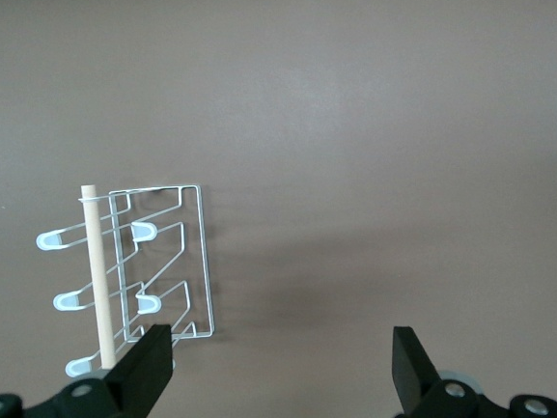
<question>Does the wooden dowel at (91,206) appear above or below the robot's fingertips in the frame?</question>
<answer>Above.</answer>
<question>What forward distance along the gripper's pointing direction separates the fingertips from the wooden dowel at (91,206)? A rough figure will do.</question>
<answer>20 cm.</answer>
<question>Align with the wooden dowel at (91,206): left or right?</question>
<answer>Left.</answer>
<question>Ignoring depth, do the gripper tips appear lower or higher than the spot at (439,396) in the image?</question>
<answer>Higher.</answer>
